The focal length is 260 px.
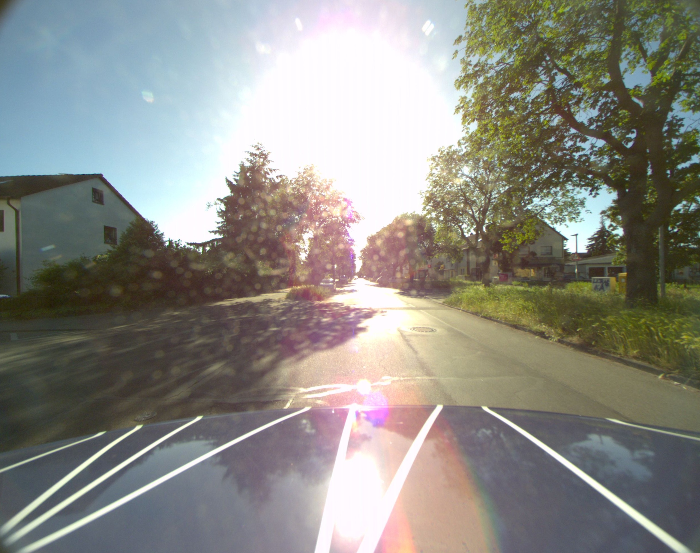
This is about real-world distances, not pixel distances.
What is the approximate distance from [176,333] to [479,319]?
34.7 ft

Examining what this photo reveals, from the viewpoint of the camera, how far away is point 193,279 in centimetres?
1415

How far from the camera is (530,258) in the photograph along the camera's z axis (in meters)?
34.2

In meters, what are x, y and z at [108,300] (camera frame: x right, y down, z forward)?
(-10.93, 1.10, 11.72)

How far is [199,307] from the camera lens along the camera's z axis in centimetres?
1429

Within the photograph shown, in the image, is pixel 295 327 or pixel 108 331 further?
pixel 108 331

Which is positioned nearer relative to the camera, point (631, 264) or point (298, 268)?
point (631, 264)

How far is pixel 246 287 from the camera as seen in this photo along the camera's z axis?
21660mm

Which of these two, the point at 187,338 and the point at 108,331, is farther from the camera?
the point at 108,331

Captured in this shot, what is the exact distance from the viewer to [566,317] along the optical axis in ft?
21.9

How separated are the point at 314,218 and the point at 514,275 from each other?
1159 inches

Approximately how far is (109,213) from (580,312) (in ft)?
90.5

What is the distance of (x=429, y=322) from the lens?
9289 mm

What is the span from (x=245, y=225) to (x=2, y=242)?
616 inches

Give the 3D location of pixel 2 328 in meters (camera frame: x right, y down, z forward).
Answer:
(-13.01, 1.93, 9.75)

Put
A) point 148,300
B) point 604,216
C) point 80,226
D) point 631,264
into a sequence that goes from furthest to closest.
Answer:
point 80,226 → point 604,216 → point 148,300 → point 631,264

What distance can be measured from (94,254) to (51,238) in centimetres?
264

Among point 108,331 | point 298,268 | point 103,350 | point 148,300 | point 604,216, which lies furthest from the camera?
point 298,268

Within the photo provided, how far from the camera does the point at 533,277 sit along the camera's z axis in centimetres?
4329

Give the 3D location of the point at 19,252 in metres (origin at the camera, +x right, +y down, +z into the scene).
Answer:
(-18.07, -1.31, 14.25)

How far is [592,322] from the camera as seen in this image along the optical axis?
546 centimetres

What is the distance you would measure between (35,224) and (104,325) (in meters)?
11.3

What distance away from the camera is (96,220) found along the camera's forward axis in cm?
1835
